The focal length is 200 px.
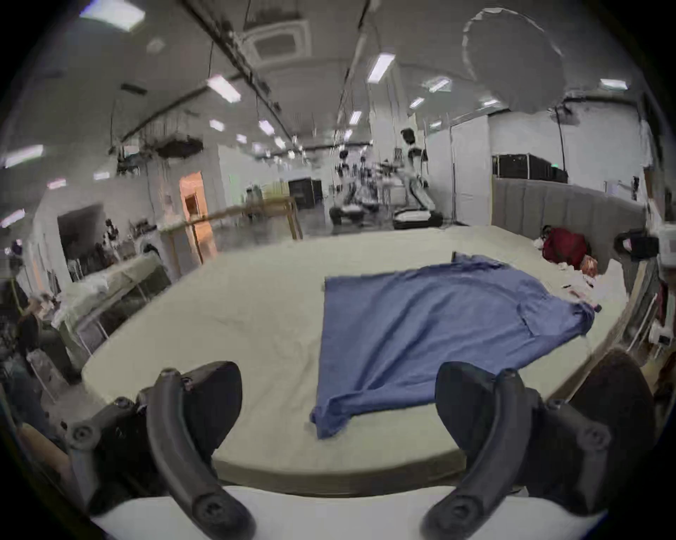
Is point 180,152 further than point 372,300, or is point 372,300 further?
point 180,152

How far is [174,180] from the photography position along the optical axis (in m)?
5.34

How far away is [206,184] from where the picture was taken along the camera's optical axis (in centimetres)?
566.3

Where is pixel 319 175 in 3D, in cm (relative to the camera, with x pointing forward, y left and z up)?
(776.4, 79.6, 400.9)

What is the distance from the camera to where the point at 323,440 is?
0.652 feet

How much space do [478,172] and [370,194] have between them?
316.2cm

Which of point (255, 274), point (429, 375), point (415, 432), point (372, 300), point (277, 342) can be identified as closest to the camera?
point (415, 432)

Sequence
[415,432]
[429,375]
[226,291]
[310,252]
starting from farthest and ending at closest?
[310,252], [226,291], [429,375], [415,432]

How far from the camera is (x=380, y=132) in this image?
16.376 ft

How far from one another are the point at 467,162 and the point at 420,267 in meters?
3.04

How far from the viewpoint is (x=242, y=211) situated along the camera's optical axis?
5.960ft

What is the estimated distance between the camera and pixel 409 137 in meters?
2.25

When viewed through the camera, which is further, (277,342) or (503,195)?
(503,195)

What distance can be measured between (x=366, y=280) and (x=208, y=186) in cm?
754.3

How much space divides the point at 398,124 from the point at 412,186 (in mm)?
3990

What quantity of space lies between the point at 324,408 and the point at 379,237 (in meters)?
0.98

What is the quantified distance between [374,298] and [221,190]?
729.0 cm

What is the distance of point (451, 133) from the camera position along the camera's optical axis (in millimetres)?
2580

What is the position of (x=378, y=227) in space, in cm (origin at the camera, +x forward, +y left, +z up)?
(340.5, -70.2, 76.2)

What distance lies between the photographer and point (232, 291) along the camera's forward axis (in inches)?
25.87

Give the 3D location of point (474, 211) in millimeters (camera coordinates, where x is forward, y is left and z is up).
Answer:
(2615, -2151, 935)

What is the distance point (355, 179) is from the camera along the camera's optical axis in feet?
12.11

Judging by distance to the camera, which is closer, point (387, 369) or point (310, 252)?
point (387, 369)
